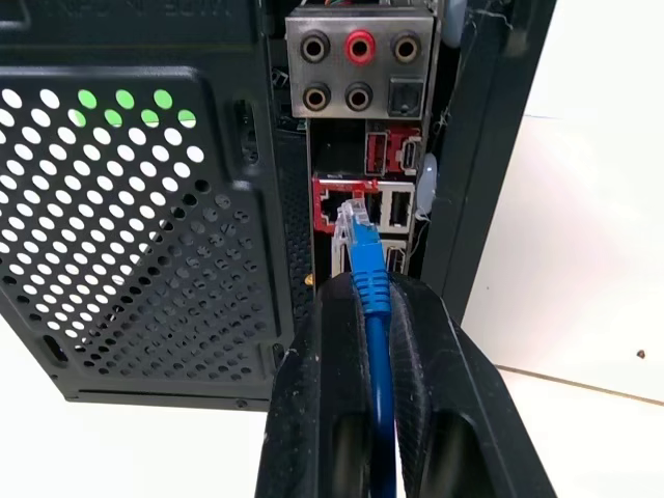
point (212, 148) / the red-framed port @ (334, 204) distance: 41 mm
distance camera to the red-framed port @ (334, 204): 131 mm
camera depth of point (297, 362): 66 mm
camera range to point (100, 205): 128 mm
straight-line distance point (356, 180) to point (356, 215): 13 mm
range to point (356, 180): 123 mm
